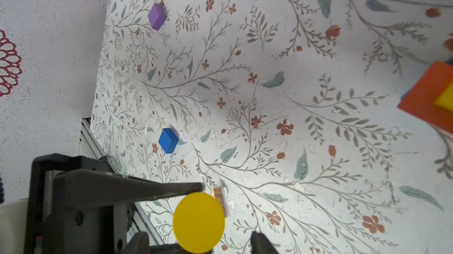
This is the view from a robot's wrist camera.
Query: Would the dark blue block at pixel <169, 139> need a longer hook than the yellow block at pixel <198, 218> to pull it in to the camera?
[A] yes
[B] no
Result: A
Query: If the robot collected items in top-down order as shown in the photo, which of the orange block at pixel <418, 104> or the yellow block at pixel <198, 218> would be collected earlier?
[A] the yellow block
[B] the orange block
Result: B
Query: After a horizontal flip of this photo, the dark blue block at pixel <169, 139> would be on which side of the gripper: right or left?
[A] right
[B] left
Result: A
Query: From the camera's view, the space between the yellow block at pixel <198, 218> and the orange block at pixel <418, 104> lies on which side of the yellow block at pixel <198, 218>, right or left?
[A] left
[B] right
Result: B
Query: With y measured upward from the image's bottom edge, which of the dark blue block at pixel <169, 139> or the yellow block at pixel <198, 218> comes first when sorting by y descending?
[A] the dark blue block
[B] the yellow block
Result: A
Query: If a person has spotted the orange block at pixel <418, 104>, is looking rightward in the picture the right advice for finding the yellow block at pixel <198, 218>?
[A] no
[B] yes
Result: A
